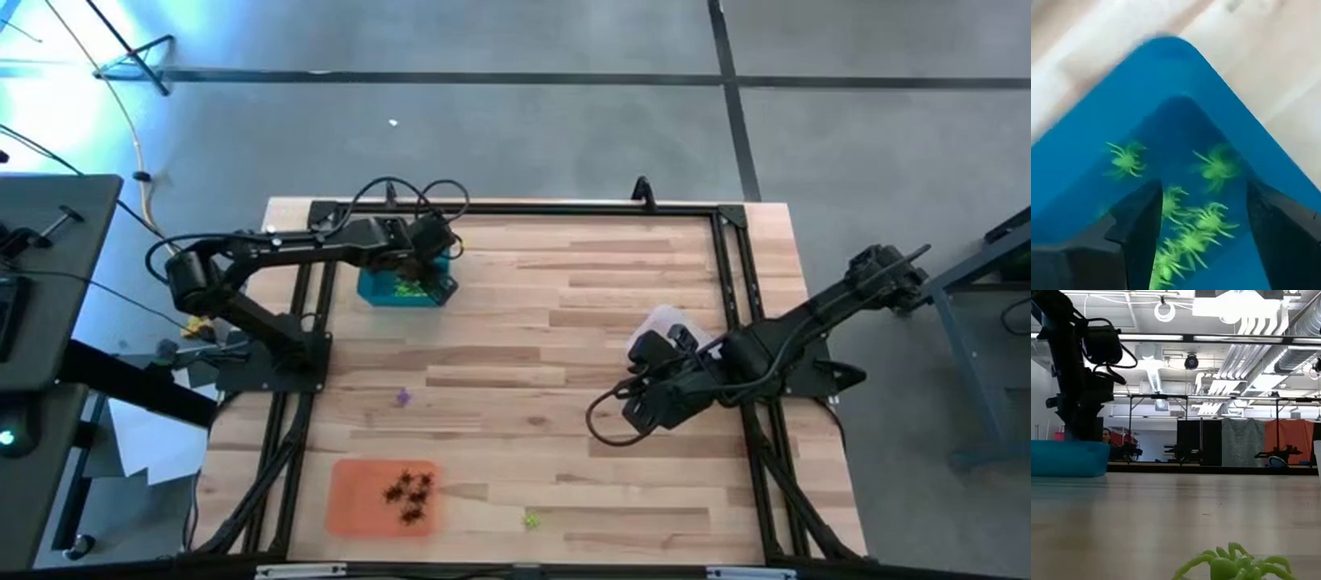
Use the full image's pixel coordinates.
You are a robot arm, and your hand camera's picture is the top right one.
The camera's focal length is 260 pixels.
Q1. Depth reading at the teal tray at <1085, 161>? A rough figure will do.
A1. Approx. 18 cm.

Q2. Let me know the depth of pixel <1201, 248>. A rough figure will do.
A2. Approx. 18 cm.

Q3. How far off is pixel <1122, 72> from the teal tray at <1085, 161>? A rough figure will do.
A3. Approx. 8 cm.

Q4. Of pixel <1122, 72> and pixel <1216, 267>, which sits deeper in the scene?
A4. Pixel <1216, 267>.

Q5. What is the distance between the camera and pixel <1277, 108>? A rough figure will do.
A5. Approx. 17 cm.

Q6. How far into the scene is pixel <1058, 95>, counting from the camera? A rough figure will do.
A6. Approx. 19 cm.

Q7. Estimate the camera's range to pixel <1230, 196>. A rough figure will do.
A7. Approx. 18 cm.

